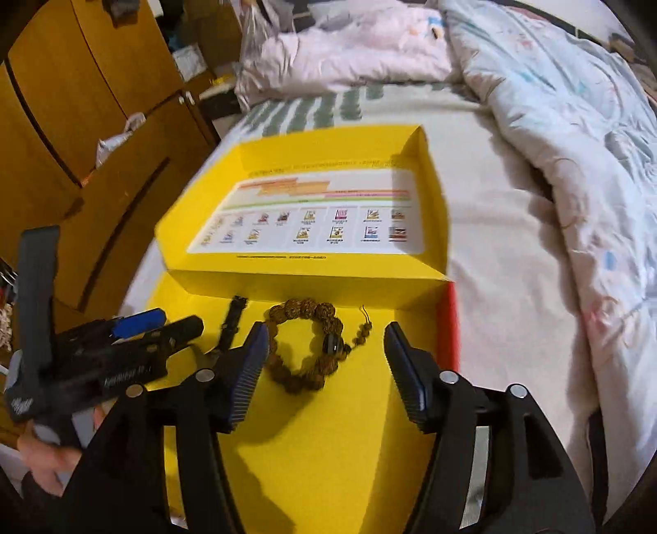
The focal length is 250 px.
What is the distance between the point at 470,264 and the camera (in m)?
0.243

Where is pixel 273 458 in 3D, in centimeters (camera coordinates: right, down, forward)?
(-4.5, 17.3, 17.5)

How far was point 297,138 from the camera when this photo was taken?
388mm

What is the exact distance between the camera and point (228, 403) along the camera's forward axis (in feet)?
0.218

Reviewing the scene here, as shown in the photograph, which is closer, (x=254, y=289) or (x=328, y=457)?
(x=328, y=457)

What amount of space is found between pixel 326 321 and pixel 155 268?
318 mm

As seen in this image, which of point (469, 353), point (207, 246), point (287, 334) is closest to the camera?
point (469, 353)

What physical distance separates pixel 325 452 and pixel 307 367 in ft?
0.273

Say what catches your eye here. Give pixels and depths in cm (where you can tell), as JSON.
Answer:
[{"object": "bracelet", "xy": [312, 308]}, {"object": "watch strap", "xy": [234, 316], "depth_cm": 27.0}]

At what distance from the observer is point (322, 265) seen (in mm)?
232

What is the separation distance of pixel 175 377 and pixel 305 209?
25.8 centimetres

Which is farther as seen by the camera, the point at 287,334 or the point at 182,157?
the point at 182,157

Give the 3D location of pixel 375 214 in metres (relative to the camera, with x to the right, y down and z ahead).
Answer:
(0.055, -0.054, 0.268)

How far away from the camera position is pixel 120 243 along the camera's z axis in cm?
76.6

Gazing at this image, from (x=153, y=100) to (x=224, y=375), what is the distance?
1.436 metres

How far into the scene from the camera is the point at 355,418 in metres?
0.186

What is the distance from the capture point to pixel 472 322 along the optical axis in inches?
8.36

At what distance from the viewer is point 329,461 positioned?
16.6 centimetres
